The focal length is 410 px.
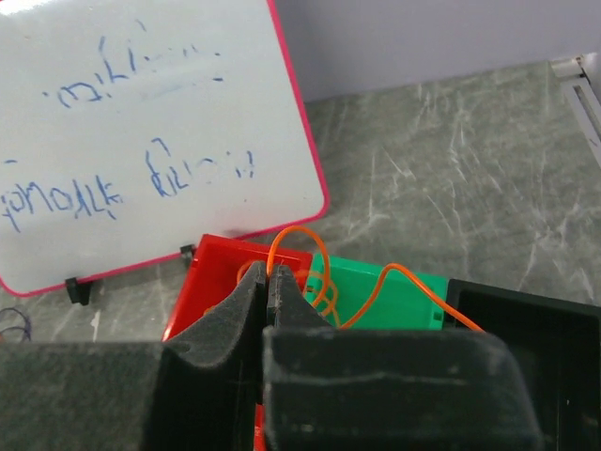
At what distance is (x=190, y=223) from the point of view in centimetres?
45.4

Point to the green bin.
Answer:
(380, 301)

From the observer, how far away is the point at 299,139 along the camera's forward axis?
1.364 feet

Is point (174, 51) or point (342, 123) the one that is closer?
point (174, 51)

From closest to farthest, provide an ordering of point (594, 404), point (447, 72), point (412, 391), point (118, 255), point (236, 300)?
point (412, 391)
point (236, 300)
point (594, 404)
point (118, 255)
point (447, 72)

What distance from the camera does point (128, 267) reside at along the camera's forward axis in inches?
18.79

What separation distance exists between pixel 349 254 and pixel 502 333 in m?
0.171

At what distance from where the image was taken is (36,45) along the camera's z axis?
1.247ft

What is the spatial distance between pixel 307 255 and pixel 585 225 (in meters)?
0.296

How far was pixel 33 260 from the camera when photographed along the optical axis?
47.6 cm

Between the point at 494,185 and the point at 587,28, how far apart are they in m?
0.234

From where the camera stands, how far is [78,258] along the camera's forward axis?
1.555ft

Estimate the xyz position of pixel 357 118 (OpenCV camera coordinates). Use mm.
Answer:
(76, -144, 552)

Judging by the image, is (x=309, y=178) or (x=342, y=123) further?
(x=342, y=123)

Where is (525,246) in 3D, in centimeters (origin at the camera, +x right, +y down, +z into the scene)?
(23.7, 2.2, 43.4)

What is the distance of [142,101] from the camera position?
0.401m

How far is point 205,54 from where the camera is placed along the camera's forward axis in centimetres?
38.3

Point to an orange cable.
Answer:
(394, 266)

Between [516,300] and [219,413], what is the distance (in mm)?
338
